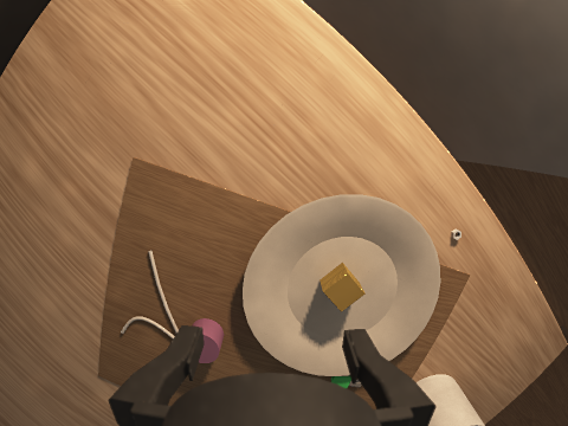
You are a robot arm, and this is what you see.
Estimate how far from the lens the plate seen at column 314, row 252 is. Tell me briefly.
I'd estimate 30.9 centimeters.
Estimate how far from the lens the plug seen at column 346, row 381 is. Tell me briefly.
I'd estimate 33.3 centimeters.
Estimate how far from the lens the cylinder seen at column 210, row 340 is. Tell me briefly.
I'd estimate 29.9 centimeters.
Estimate how far from the lens the spot at pixel column 454, row 401 is. Tell me briefly.
I'd estimate 29.9 centimeters.
